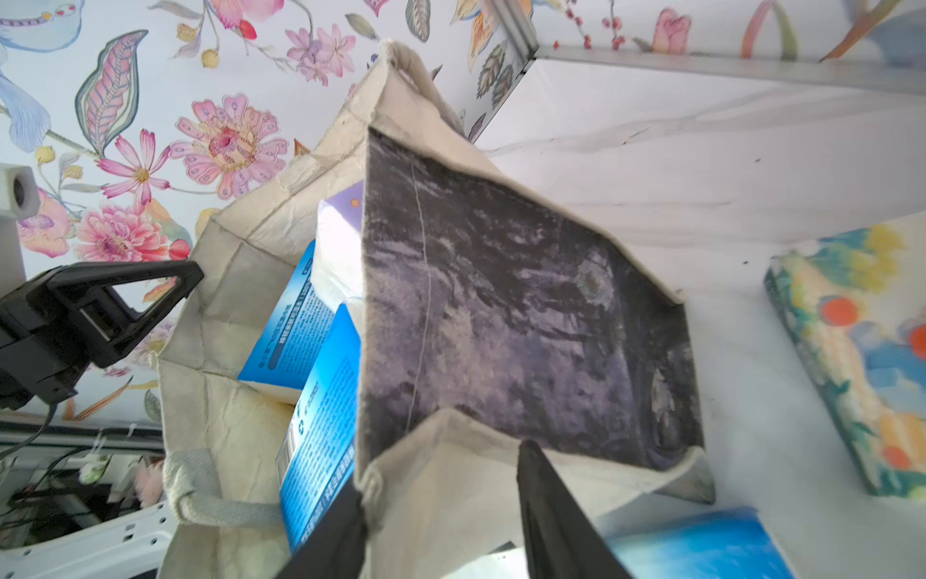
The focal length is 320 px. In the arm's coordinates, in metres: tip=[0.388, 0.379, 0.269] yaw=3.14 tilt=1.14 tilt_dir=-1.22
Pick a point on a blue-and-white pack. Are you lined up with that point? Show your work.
Blue-and-white pack: at (316, 453)
Going straight down, the gripper lands at: (454, 462)
Offset right in the picture ≈ -0.116 m
Offset up in the picture ≈ 0.010 m
Picture right, in the arm's axes = (cos(yaw), sin(yaw)) = (cos(3.14), sin(3.14)) = (-1.000, 0.002)
Picture up, in the arm's axes = (-sin(yaw), cos(yaw)) = (-0.002, -1.000)
Move = offset right × picture right + offset up × picture up = -0.116 × (-1.000, 0.002) + 0.010 × (-0.002, -1.000) = (0.116, -0.010) m
Target = tip + move = (0.388, 0.379) + (0.116, -0.010) = (0.504, 0.369) m
Length of the move = √(0.116² + (-0.010)²) = 0.116 m
Lined up (within 0.02 m)? 0.116 ≥ 0.02, so no
